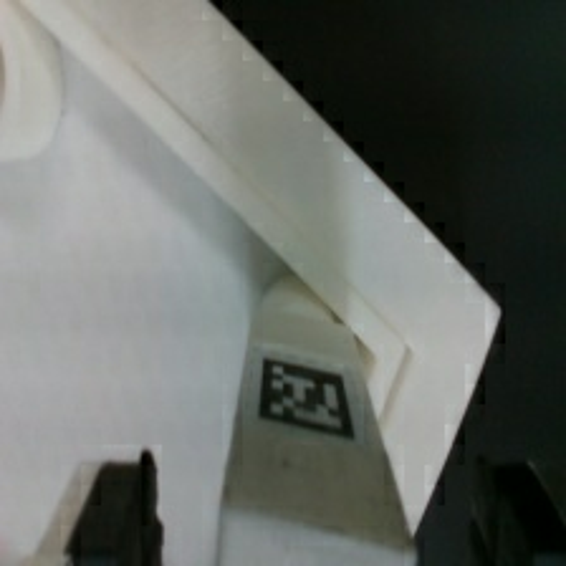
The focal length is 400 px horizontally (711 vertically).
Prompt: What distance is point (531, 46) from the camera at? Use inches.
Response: 5.6

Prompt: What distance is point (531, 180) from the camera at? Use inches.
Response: 5.8

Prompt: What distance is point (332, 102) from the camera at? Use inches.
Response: 5.7

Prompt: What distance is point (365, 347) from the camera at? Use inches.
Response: 5.1

